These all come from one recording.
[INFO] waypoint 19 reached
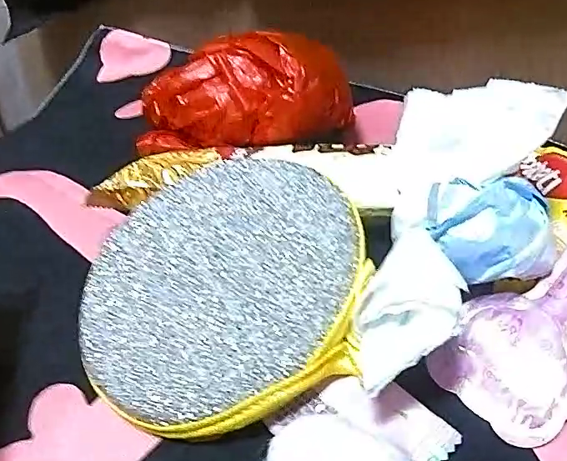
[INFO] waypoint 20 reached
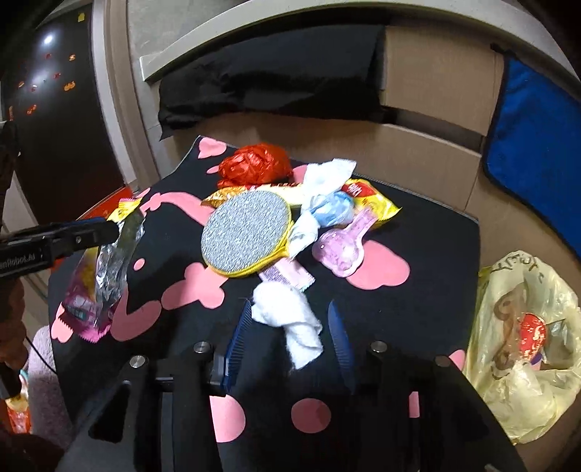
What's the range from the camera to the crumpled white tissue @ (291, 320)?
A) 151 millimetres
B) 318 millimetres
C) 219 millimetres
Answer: A)
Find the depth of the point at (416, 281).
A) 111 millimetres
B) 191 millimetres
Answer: B)
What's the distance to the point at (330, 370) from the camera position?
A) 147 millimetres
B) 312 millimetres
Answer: A)
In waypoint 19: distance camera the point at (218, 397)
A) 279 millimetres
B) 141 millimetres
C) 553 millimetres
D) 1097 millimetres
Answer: B)
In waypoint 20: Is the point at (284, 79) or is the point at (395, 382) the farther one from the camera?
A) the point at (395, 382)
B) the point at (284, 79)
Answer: B)
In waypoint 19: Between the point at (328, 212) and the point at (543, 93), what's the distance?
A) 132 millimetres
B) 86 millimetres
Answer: B)
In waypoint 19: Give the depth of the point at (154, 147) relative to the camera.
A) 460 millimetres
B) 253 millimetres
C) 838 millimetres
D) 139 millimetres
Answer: B)
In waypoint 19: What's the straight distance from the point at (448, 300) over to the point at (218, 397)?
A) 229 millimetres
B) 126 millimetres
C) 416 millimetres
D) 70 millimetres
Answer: D)
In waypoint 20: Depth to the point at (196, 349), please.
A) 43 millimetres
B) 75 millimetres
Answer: B)
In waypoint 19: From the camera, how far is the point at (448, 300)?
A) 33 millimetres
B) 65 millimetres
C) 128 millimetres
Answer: C)
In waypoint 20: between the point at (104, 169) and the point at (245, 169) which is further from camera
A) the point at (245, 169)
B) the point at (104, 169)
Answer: B)
